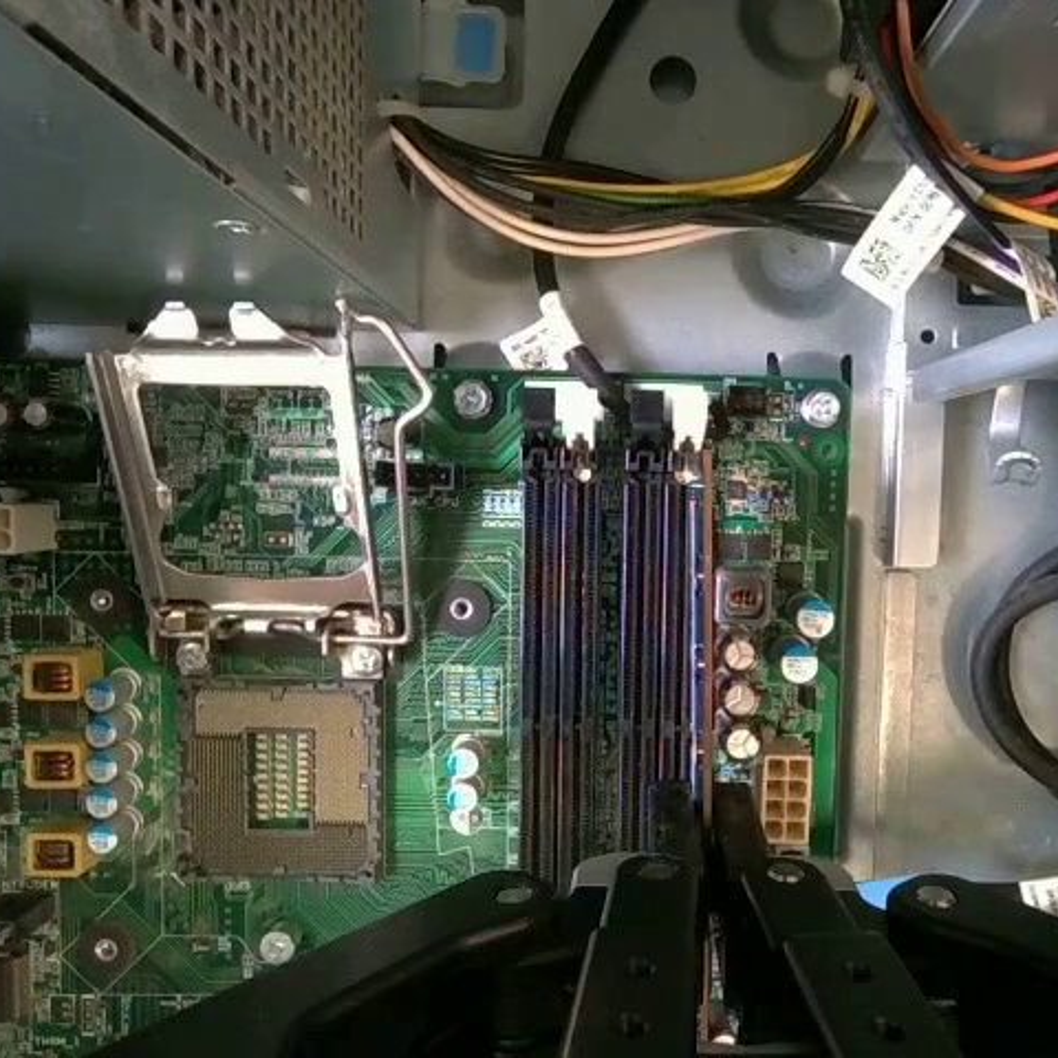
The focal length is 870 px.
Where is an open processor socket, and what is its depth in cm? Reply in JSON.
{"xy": [267, 759], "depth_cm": 18.2}
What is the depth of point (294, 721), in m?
0.180
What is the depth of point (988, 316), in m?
0.185
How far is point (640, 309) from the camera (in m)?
0.188
